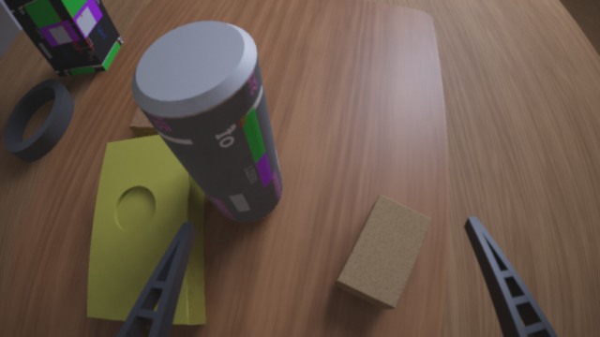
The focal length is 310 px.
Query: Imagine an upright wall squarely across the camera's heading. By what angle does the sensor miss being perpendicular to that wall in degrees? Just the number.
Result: 26
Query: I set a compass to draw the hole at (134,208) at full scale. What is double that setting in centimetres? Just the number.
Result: 3.4
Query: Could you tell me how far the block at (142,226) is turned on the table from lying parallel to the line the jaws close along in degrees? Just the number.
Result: 85
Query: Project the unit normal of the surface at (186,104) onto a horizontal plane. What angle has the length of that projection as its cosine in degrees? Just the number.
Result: 46
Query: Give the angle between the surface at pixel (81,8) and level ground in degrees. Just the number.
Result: 90
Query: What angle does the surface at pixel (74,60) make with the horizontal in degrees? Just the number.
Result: 90
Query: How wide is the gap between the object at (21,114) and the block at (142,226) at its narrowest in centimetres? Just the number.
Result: 10.4
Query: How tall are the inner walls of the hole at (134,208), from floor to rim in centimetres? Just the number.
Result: 0.4
